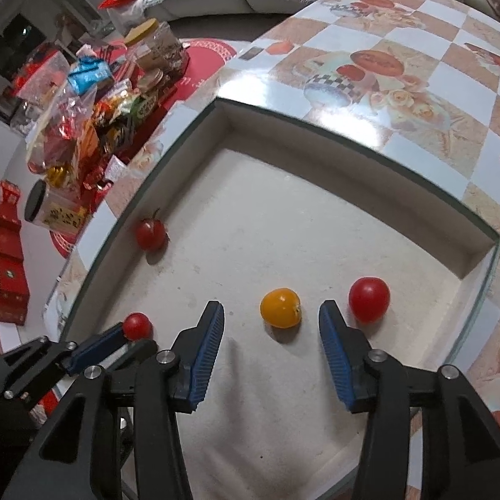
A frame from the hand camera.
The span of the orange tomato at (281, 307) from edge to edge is 2.2 cm.
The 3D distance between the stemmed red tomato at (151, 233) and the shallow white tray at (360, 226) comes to 13.9 cm.
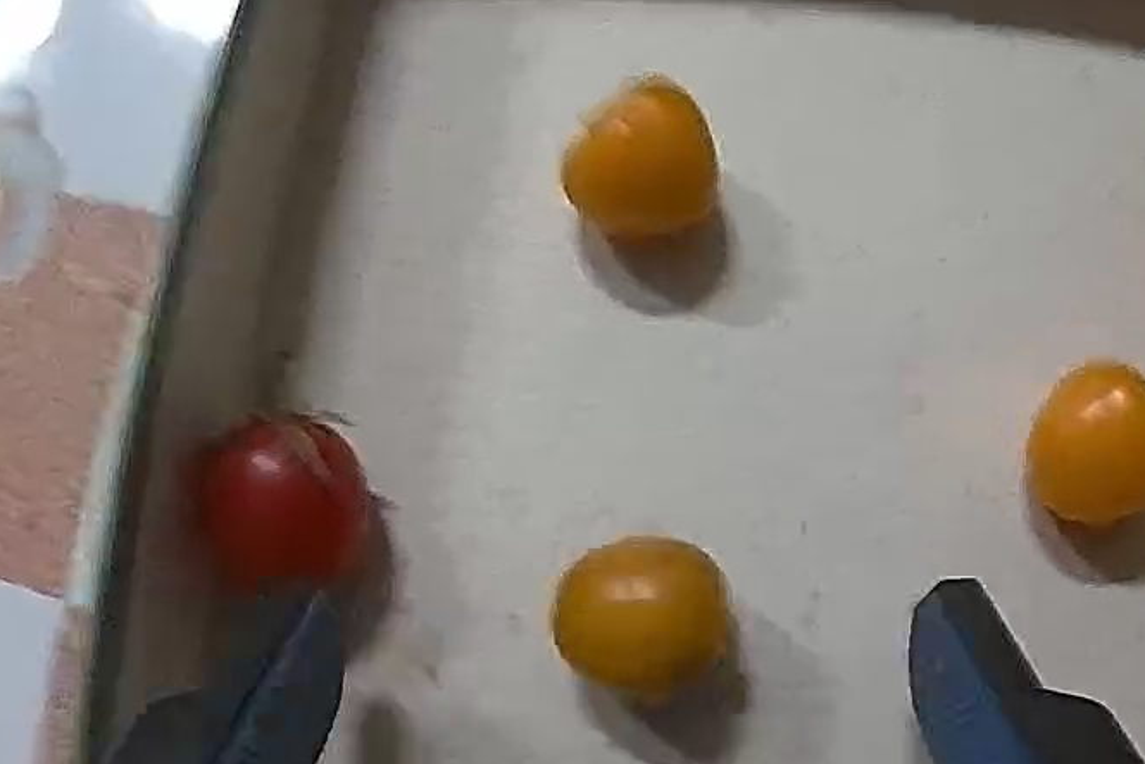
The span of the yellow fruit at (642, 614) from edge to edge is 2.1 cm.
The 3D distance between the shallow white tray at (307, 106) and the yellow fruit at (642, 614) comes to 9.1 cm.
